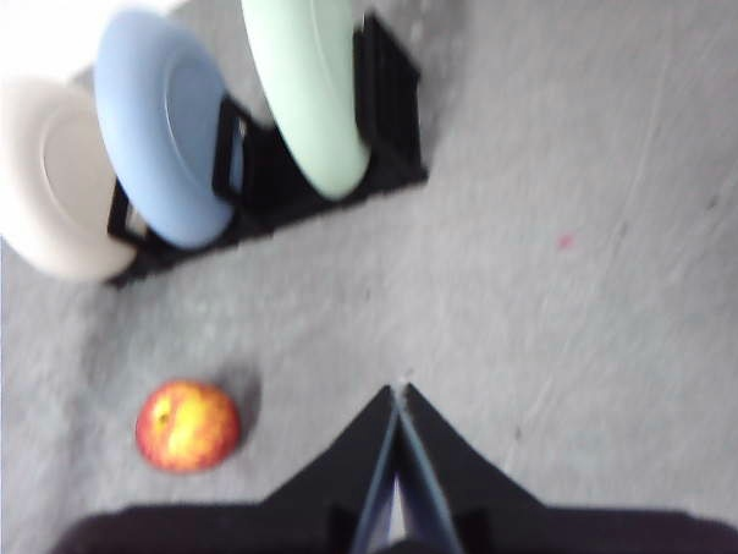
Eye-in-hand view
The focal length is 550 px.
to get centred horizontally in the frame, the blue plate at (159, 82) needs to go right.
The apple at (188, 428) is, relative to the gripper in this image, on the left.
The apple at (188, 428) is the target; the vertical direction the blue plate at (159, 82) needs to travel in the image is down.
